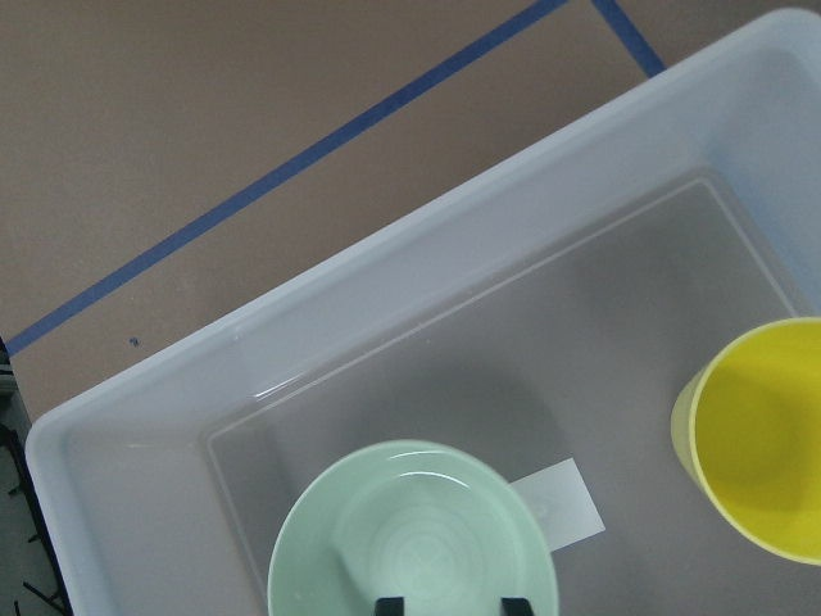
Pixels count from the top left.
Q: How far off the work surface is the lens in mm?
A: ~301mm
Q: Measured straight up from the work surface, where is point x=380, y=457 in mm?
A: ~35mm
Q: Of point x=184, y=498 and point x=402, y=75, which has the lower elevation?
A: Point x=402, y=75
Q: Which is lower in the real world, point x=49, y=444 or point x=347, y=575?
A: Point x=347, y=575
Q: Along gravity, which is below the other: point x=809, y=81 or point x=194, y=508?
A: Point x=194, y=508
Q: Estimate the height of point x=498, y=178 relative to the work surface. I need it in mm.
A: ~100mm
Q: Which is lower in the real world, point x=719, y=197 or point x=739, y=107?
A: Point x=719, y=197
